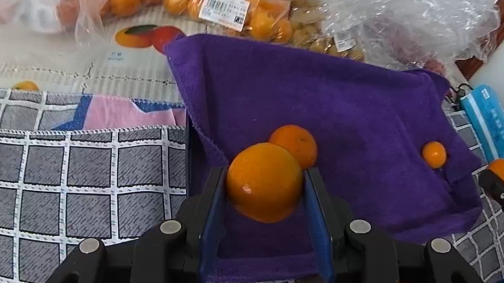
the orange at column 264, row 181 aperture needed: 33 millimeters
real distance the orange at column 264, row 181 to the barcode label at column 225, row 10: 249 millimeters
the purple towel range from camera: 306 millimeters
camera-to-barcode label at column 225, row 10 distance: 305 millimeters
